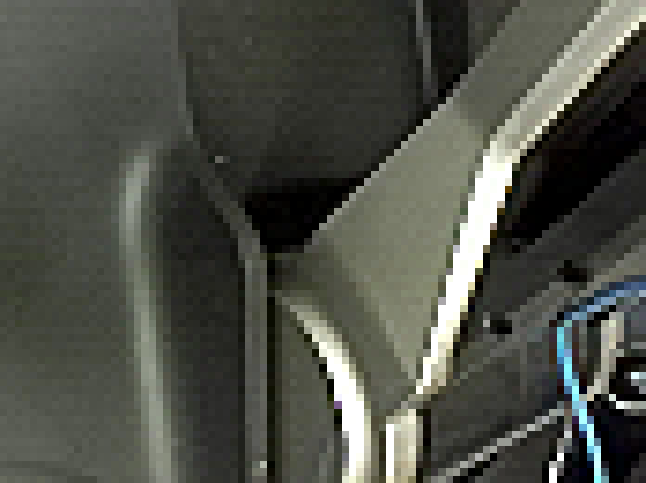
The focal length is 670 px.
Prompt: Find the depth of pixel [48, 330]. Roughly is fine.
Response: 25 centimeters

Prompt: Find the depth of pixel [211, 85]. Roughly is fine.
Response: 32 centimeters

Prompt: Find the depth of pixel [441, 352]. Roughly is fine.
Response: 23 centimeters

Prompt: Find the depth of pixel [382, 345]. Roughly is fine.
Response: 24 centimeters

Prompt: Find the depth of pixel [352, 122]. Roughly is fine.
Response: 39 centimeters

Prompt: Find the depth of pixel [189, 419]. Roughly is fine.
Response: 28 centimeters

